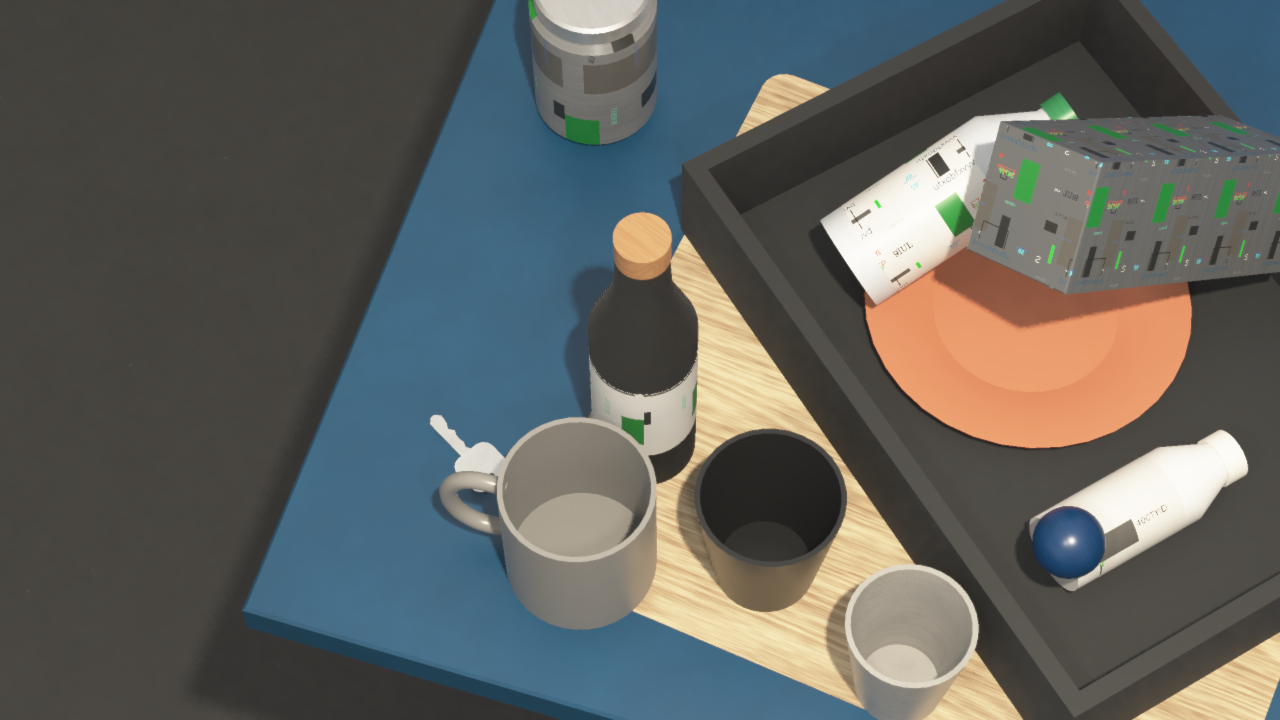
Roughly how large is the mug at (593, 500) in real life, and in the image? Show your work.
Real span: about 10.1 cm
Opposite edges: (507, 569), (648, 457)
Span in the image = sqrt((648 - 507)^2 + (569 - 457)^2) = 180 px
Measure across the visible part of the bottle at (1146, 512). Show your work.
Real span: about 4.6 cm
Opposite edges: (1121, 468), (1162, 540)
Span in the image = sqrt((1162 - 1121)^2 + (540 - 468)^2) = 83 px
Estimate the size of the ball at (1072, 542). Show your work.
Real span: about 3.9 cm
Opposite edges: (1032, 542), (1105, 542)
Span in the image = 1105 - 1032 = 73 px
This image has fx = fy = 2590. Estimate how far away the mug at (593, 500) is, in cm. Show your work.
Distance from the camera = focal length * real span / span in the image = 2590 * 10.1 / 180 = 145.3 cm
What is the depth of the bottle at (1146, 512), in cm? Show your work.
Distance from the camera = focal length * real span / span in the image = 2590 * 4.6 / 83 = 143.5 cm
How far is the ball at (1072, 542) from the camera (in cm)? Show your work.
Distance from the camera = focal length * real span / span in the image = 2590 * 3.9 / 73 = 138.4 cm
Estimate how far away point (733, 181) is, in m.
1.55
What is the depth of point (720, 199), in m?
1.51
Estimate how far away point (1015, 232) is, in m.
1.38
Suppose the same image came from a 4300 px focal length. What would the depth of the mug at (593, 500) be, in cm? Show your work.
Distance from the camera = focal length * real span / span in the image = 4300 * 10.1 / 180 = 241.3 cm
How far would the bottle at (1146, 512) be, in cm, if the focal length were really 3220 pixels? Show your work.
Distance from the camera = focal length * real span / span in the image = 3220 * 4.6 / 83 = 178.5 cm
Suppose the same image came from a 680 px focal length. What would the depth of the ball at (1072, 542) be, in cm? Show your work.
Distance from the camera = focal length * real span / span in the image = 680 * 3.9 / 73 = 36.3 cm
